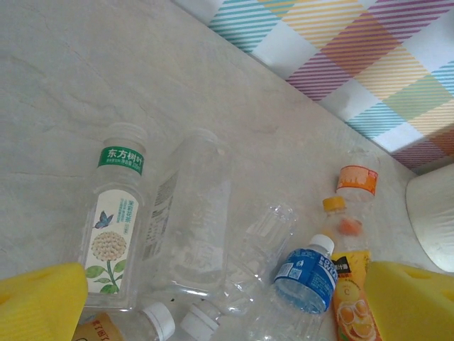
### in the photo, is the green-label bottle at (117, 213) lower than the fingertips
no

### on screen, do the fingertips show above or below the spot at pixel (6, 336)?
above

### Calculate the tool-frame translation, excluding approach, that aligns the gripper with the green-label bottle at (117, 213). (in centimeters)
left 8.2, then down 5.1

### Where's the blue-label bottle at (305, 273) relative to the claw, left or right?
right

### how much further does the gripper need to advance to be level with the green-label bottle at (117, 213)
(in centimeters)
11.2

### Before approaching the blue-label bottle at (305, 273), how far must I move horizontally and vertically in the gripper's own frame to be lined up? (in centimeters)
right 9.0, then down 16.1

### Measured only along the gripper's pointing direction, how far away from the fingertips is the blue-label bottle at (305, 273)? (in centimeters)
15.5

